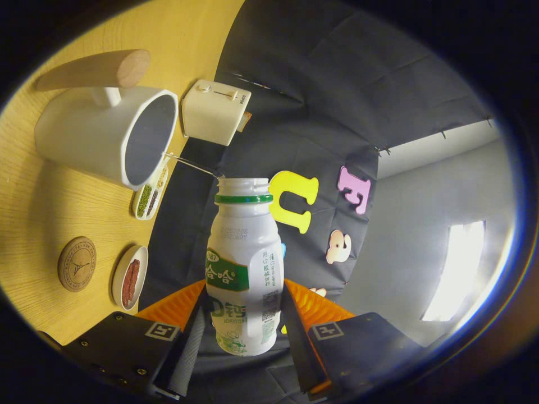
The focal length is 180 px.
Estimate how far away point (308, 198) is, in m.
1.07
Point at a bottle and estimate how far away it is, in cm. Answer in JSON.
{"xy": [244, 254], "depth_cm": 10.1}
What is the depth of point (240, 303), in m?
0.10
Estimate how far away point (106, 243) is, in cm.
27.1
